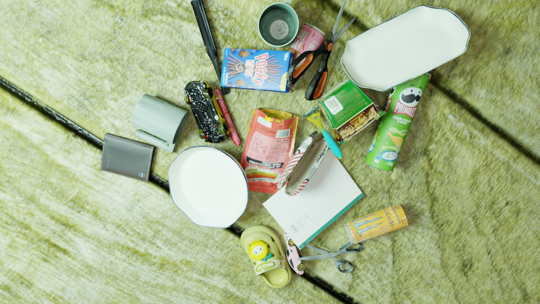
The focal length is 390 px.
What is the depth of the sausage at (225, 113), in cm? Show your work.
Opposite edges: (215, 87), (238, 146)
Actual size across the line of sight ≈ 14.7 cm
Size in pixels = √((238 - 215)² + (146 - 87)²) = 63 px
Depth = focal length × actual size / size in pixels = 390 × 14.7 / 63 = 91.0 cm
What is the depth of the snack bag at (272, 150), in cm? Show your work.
Opposite edges: (279, 110), (259, 192)
Actual size across the line of sight ≈ 19.8 cm
Size in pixels = √((279 - 259)² + (192 - 110)²) = 84 px
Depth = focal length × actual size / size in pixels = 390 × 19.8 / 84 = 91.9 cm
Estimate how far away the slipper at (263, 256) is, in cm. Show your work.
Opposite edges: (253, 226), (282, 287)
Actual size across the line of sight ≈ 17.0 cm
Size in pixels = √((282 - 253)² + (287 - 226)²) = 68 px
Depth = focal length × actual size / size in pixels = 390 × 17.0 / 68 = 97.5 cm
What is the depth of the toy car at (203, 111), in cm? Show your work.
Opposite edges: (194, 80), (218, 142)
Actual size across the line of sight ≈ 15.2 cm
Size in pixels = √((218 - 194)² + (142 - 80)²) = 66 px
Depth = focal length × actual size / size in pixels = 390 × 15.2 / 66 = 89.8 cm
